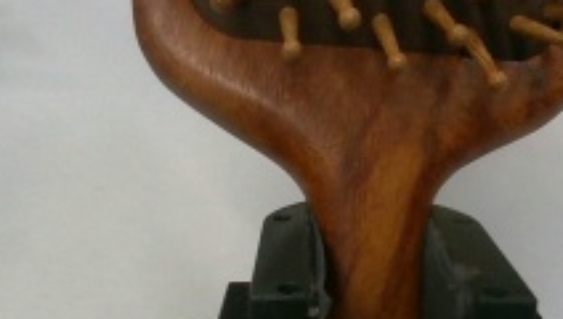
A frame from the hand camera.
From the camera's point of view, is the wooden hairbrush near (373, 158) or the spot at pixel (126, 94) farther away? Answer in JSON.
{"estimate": "spot at pixel (126, 94)"}
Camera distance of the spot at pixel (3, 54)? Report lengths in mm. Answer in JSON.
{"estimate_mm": 329}
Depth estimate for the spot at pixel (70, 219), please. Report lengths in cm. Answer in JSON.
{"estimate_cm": 24.6}
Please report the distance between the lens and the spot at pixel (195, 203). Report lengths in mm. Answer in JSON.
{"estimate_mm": 251}
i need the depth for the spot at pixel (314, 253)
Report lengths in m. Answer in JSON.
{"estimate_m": 0.079}
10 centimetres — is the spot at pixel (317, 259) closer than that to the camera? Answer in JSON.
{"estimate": true}
